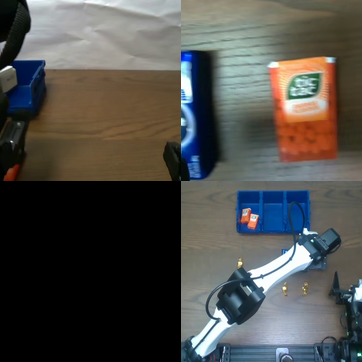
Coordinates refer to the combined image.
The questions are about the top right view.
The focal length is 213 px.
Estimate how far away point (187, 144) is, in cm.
12.3
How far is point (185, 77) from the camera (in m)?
0.117
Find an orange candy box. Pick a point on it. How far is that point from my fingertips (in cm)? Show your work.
Where the fingertips would meet: pixel (286, 173), depth ≈ 9.6 cm
Orange candy box: pixel (304, 118), depth ≈ 12.8 cm
Ahead = object depth - fingertip depth = 12.8 - 9.6 = 3.2 cm
Right of the fingertips ≈ 1.1 cm
Down from the fingertips ≈ -2.2 cm
Straight-line distance = sqrt(ahead^2 + right^2 + down^2) = sqrt(3.2^2 + 1.1^2 + (-2.2)^2) = 4.0 cm
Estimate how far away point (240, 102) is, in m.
0.141
